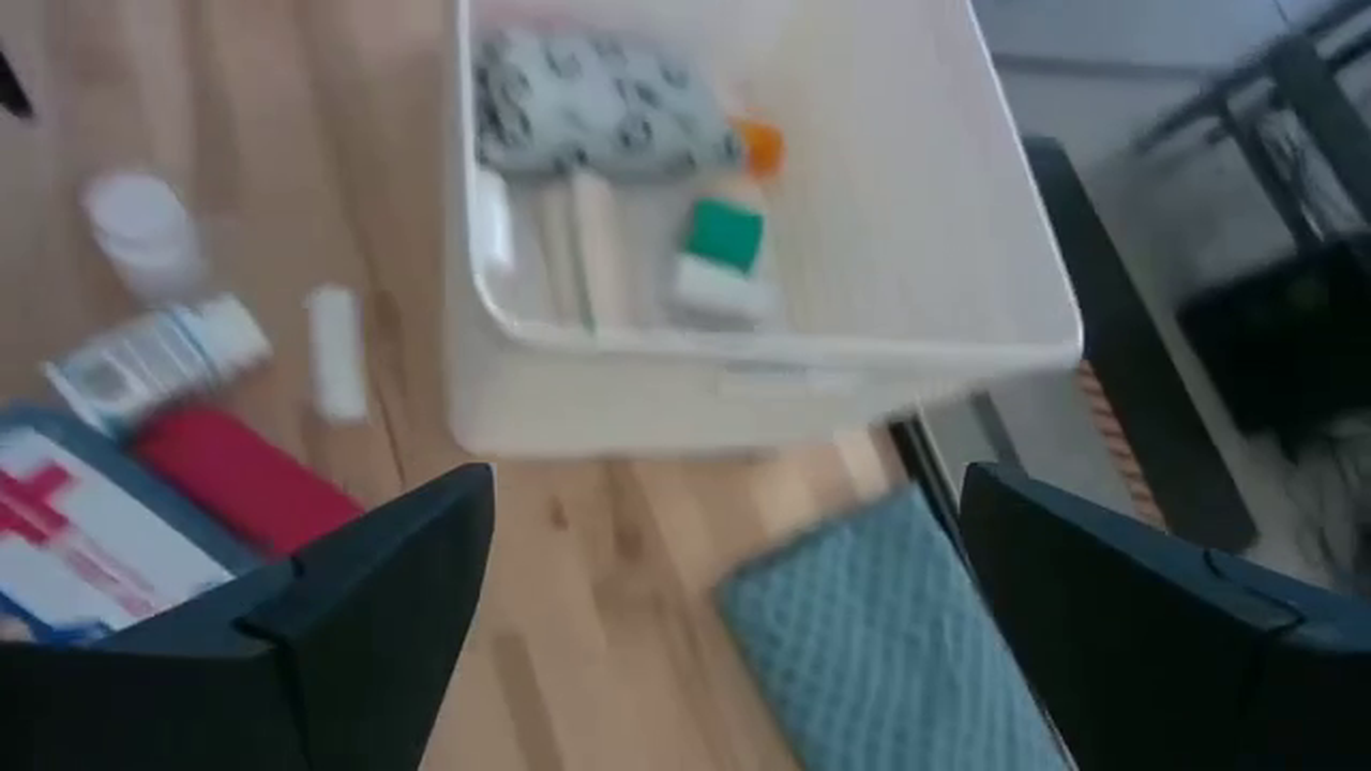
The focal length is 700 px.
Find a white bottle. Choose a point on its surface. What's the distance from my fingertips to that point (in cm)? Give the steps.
Where the fingertips would meet: pixel (751, 502), depth ≈ 10.9 cm
White bottle: pixel (187, 345), depth ≈ 34.0 cm
Forward = object depth - fingertip depth = 34.0 - 10.9 = 23.1 cm
Right of the fingertips ≈ -25.4 cm
Down from the fingertips ≈ -3.7 cm
Distance = sqrt(forward^2 + right^2 + down^2) = sqrt(23.1^2 + (-25.4)^2 + (-3.7)^2) = 34.5 cm
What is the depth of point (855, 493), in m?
0.523
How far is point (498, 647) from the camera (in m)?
0.387
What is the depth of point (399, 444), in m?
0.403
